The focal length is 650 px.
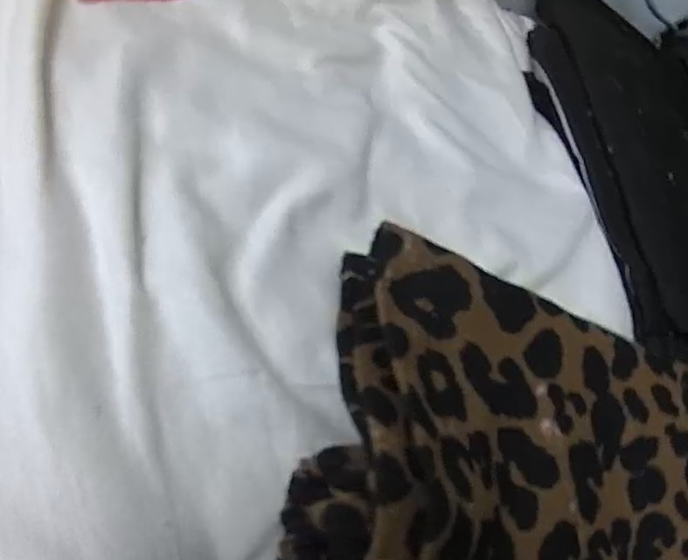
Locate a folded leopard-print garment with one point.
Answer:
(540, 436)

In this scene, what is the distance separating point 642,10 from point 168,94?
0.41 meters

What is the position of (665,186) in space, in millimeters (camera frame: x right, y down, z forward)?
(180, -61, 332)

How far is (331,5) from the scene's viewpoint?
28.9cm

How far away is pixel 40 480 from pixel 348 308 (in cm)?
10.3

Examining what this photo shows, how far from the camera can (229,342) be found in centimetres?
17.3

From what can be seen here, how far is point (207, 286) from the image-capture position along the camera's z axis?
0.18 meters

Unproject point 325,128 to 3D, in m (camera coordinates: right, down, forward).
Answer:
(-0.007, -0.058, 0.241)

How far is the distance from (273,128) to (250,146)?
15 millimetres

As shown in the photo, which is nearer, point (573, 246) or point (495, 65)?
point (573, 246)

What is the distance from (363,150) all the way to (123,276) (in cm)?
11.5

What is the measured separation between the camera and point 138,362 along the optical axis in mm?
155

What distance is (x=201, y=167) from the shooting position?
20.0cm

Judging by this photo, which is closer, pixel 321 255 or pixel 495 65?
pixel 321 255

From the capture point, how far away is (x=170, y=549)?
13.6 cm

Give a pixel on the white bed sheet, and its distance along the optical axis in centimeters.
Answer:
[51,276], 15.4 centimeters

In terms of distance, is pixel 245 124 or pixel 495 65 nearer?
pixel 245 124

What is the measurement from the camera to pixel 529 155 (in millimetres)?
313

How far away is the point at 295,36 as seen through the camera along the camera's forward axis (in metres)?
0.26
